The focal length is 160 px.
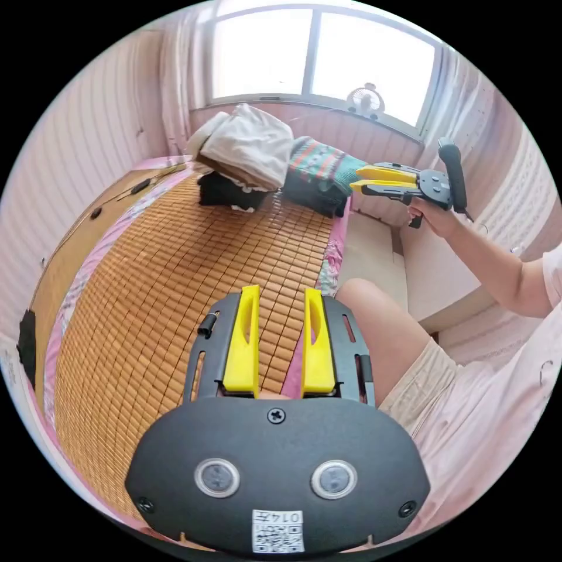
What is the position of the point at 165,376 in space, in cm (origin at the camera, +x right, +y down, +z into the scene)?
(-28.1, 21.4, 30.7)

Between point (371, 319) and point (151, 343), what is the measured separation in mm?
561

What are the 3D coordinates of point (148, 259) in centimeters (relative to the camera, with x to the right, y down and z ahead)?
(-47.5, -10.0, 46.9)

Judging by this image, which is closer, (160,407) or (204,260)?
(160,407)

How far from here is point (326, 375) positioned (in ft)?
0.212

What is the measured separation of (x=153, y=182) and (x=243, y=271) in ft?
3.288

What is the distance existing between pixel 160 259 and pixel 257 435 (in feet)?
2.015

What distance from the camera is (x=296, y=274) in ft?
1.547

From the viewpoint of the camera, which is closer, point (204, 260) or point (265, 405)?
point (265, 405)

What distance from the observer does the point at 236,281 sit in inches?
17.67

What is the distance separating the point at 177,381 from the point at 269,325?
267mm

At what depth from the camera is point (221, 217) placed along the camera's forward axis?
57.6cm

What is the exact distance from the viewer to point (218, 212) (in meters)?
0.591

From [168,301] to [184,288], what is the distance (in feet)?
0.199

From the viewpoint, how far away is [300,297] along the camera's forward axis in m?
0.440

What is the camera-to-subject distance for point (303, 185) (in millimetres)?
560

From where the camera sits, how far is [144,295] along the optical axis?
406 millimetres

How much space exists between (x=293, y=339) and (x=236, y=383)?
0.337 metres

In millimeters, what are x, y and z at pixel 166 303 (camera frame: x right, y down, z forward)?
(-326, 44, 399)

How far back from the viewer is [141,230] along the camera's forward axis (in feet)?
1.765

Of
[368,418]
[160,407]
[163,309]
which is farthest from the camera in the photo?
[163,309]

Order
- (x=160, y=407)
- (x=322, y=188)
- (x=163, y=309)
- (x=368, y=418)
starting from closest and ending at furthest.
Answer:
(x=368, y=418) → (x=160, y=407) → (x=163, y=309) → (x=322, y=188)
